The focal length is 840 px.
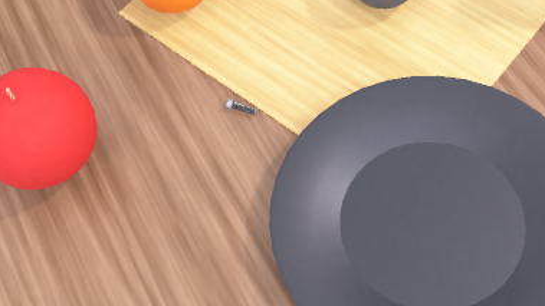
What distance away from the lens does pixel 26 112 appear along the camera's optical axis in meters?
0.537

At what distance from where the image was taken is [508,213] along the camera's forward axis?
0.545 meters

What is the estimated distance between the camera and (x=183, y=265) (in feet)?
1.830

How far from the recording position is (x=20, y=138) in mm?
535

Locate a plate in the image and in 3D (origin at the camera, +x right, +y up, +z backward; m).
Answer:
[436,227], at (0.107, -0.049, -0.545)

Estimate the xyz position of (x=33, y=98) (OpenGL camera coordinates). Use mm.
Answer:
(-153, 35, -542)

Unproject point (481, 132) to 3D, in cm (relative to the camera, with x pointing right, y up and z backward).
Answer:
(14.2, 1.4, -56.9)

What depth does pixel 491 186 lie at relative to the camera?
0.555 m

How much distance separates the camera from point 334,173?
0.567 meters

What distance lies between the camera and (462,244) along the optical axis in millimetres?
538

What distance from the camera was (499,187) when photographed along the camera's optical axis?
0.554 m
